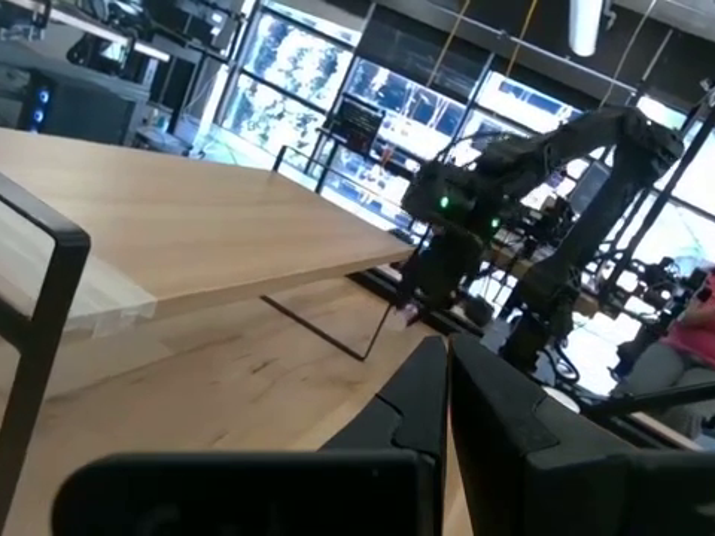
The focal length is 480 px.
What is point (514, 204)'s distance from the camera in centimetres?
55.8

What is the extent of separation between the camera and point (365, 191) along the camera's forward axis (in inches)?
166.49

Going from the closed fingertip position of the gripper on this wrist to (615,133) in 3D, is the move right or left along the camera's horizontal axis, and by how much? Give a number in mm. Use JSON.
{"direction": "right", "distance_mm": 318}

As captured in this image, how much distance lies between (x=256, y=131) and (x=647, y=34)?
3262 millimetres

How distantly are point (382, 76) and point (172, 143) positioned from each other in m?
1.85

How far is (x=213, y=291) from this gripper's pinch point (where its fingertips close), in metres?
0.16

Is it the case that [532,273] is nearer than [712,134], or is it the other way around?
[532,273]

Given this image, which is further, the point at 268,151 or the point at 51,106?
the point at 268,151

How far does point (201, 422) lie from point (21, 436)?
20.3 cm

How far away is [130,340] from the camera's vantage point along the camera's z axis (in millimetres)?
423

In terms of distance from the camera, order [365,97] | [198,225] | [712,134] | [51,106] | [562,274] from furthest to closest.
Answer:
[365,97]
[712,134]
[51,106]
[562,274]
[198,225]

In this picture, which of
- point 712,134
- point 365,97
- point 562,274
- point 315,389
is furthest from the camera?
point 365,97

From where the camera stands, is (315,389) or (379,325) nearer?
(315,389)

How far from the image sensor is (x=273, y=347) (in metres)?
0.51

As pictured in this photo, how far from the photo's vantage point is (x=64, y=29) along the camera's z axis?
3.17 meters

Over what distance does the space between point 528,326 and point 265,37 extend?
427.0cm

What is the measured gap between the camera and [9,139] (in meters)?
0.30

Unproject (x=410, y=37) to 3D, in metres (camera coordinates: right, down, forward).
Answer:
(0.441, -1.896, 3.958)

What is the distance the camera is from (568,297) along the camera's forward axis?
673 mm

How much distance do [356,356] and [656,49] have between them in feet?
13.08

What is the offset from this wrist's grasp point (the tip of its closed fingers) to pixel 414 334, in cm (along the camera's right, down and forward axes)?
(6.5, 7.7, 59.6)

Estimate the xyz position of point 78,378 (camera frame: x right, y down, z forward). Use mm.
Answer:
(-197, 79, 359)

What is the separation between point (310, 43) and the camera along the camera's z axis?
417.1cm

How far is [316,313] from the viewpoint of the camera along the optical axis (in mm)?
631

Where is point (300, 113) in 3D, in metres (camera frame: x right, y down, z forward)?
(-0.491, -1.347, 4.289)

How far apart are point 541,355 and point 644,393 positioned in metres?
0.16

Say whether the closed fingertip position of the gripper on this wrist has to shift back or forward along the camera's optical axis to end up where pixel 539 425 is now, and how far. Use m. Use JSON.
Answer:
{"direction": "back", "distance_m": 0.046}
